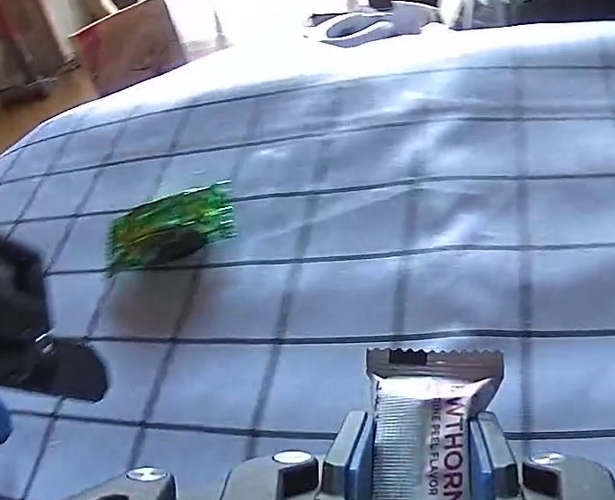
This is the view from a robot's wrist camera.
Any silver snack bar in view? Yes
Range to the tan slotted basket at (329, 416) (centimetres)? No tan slotted basket in view
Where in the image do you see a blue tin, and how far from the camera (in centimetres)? Not in frame
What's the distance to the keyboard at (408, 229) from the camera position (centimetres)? Not in view
